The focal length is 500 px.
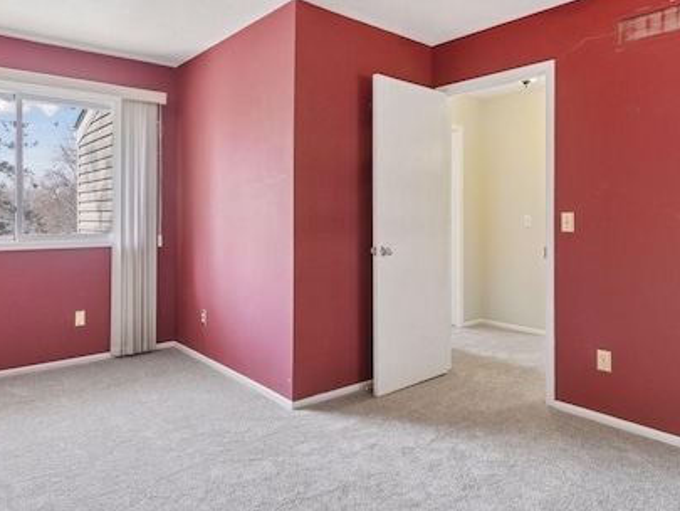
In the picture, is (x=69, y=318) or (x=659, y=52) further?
(x=69, y=318)

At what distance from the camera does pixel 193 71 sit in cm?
394

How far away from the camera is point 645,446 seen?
8.63ft

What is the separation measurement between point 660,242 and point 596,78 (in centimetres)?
95

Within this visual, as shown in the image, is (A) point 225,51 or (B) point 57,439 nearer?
(B) point 57,439

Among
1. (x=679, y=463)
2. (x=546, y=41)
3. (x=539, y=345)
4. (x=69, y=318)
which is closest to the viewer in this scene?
(x=679, y=463)

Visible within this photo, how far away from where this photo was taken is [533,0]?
295 centimetres

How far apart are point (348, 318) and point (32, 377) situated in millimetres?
2275

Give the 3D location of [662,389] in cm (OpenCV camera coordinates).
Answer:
(162, 67, 270)

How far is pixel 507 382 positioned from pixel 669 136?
181 cm

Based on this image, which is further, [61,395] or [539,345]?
[539,345]

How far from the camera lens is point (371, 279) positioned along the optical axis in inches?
132

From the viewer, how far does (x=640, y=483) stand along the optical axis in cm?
227

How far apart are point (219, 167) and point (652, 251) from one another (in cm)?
275

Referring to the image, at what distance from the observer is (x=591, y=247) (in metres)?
2.93

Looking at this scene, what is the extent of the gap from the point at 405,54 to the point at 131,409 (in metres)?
2.93

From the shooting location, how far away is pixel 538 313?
509 cm

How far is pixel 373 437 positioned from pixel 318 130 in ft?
5.79

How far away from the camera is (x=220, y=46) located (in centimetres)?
359

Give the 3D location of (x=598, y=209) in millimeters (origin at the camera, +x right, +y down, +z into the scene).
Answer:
(1417, -259, 2885)

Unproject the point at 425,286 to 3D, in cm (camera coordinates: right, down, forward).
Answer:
(57, 21, 349)

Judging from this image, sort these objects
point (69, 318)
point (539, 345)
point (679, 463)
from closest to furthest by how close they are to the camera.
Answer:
point (679, 463)
point (69, 318)
point (539, 345)

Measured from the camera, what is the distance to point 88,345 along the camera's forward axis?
382 centimetres
